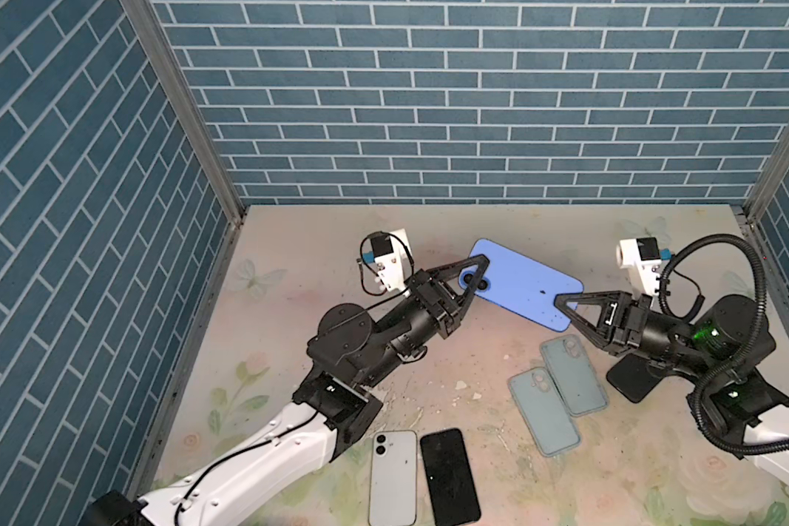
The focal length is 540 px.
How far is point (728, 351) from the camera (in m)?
0.561
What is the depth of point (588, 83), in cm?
103.0
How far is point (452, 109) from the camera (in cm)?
106.9
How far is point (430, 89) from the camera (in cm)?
103.2
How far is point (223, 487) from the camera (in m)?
0.470
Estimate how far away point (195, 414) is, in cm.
93.7
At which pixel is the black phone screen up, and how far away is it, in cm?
(445, 456), 89.3 cm
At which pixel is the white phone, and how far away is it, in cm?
(393, 455), 88.1 cm
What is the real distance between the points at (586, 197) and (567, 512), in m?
0.687
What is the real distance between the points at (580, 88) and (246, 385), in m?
0.818
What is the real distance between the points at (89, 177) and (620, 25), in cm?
87.9
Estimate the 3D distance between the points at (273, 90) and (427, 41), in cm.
31.7
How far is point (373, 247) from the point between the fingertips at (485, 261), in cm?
14.0
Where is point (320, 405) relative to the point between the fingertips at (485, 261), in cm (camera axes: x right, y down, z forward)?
-17.9, 15.4, -9.7
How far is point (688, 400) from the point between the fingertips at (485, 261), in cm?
28.3
